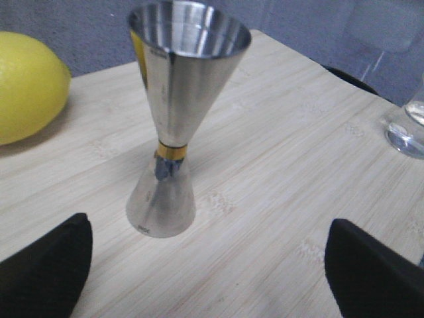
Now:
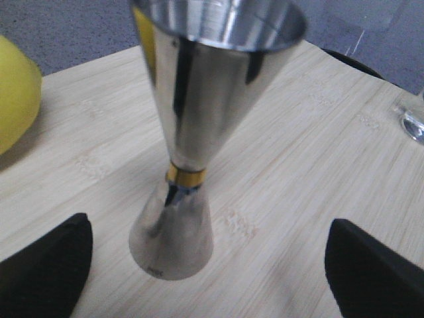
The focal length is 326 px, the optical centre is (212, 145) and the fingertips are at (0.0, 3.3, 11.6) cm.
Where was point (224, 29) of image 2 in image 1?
[198, 43]
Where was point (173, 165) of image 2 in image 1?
[160, 142]
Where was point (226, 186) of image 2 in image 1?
[214, 173]
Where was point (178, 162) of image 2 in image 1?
[163, 140]
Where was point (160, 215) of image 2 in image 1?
[150, 183]
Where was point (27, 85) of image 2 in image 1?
[58, 82]
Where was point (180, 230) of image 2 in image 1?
[164, 195]
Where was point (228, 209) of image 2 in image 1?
[212, 190]
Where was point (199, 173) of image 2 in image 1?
[181, 149]
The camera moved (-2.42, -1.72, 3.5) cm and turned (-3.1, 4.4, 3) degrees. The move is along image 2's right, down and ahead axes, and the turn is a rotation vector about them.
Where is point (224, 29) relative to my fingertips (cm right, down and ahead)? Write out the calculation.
Match in image 1: (198, 43)
Lens distortion: small
With the camera's turn undone = (198, 43) rotated by (3.1, -4.4, -3) degrees = (166, 24)
Disparity in x = 166 - 224 = -58 px
Pixels from centre = 166 - 212 = -46 px
Depth = (focal length × move right - pixels from centre × move ahead) / disparity = (326 × (-2.42) - (-46) × 3.5) / (-58) = (-788.92 - (-161)) / (-58) = -627.92 / (-58) = 10.8 cm
Right of the camera = (x - centre x) × depth / focal length = (224 - 212) × 10.8 / 326 = 0.4 cm
Down from the camera = (y - centre y) × depth / focal length = (29 - 145) × 10.8 / 326 = -3.8 cm
From the fingertips = (right, down, depth) - fingertips = (0.4, -3.8, 10.8) - (0.0, 3.3, 11.6) = (0.4, -7.1, -0.8) cm
Would closing now pinch that exact spot? no
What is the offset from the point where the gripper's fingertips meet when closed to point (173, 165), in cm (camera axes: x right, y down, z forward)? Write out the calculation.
Match in image 1: (160, 142)
Lens distortion: small
With the camera's turn undone = (160, 142) rotated by (3.1, -4.4, -3) degrees = (133, 128)
Disparity in x = 133 - 173 = -40 px
Pixels from centre = 133 - 212 = -79 px
Depth = (focal length × move right - pixels from centre × move ahead) / disparity = (326 × (-2.42) - (-79) × 3.5) / (-40) = (-788.92 - (-276.5)) / (-40) = -512.42 / (-40) = 12.8 cm
Right of the camera = (x - centre x) × depth / focal length = (173 - 212) × 12.8 / 326 = -1.5 cm
Down from the camera = (y - centre y) × depth / focal length = (165 - 145) × 12.8 / 326 = 0.8 cm
From the fingertips = (right, down, depth) - fingertips = (-1.5, 0.8, 12.8) - (0.0, 3.3, 11.6) = (-1.5, -2.5, 1.2) cm
Would closing now pinch that exact spot? no
